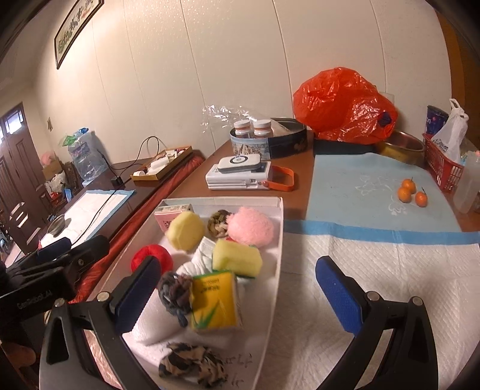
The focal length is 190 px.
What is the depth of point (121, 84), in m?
0.791
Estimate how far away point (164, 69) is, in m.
0.681
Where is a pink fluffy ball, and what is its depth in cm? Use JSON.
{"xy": [250, 226], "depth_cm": 26.9}
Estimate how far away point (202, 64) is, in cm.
62.8
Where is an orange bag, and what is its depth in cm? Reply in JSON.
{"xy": [342, 105], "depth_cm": 38.4}
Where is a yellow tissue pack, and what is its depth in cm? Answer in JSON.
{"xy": [217, 300], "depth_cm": 17.5}
